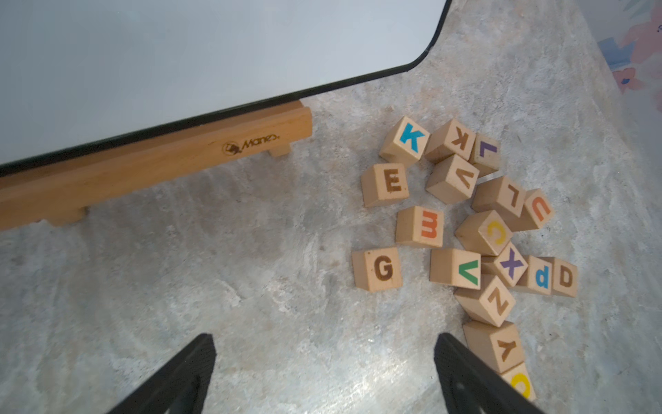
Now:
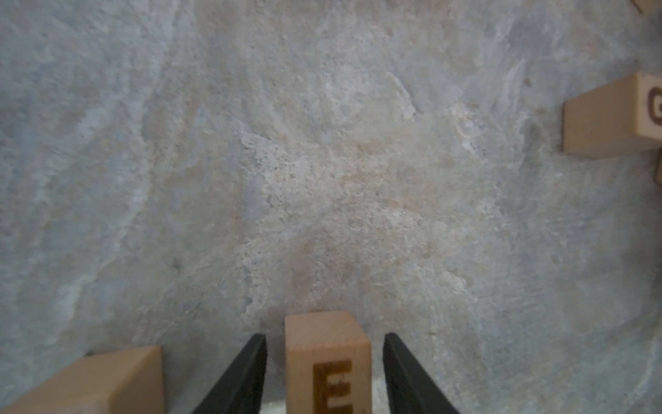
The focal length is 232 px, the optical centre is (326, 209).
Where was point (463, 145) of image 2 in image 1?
[280, 309]
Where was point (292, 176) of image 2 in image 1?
hidden
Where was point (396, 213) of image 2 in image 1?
[235, 376]
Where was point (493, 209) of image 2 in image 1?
[309, 346]
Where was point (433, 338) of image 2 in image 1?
out of view
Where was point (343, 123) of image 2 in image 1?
[187, 327]
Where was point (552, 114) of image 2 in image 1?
[344, 263]
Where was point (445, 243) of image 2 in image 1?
[276, 383]
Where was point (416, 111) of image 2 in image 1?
[240, 298]
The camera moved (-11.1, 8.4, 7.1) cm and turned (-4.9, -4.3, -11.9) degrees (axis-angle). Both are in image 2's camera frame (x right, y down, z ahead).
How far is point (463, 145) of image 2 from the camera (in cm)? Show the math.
Same point in image 1: (280, 309)
Lens distortion: small
With the camera's turn undone = (280, 309) rotated by (4.9, 4.3, 11.9) degrees = (282, 276)
Disparity in x = 282 - 463 = -181 px
Pixels from centre = 282 - 326 = -44 px
Depth = (focal length * move right - pixels from centre * move ahead) / disparity = (232 * (-11.1) - (-44) * 7.1) / (-181) = (-2575.2 - (-312.4)) / (-181) = -2262.8 / (-181) = 12.5 cm
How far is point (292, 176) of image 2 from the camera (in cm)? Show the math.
Same point in image 1: hidden, so can't triangulate
Depth ~ 10.8 cm
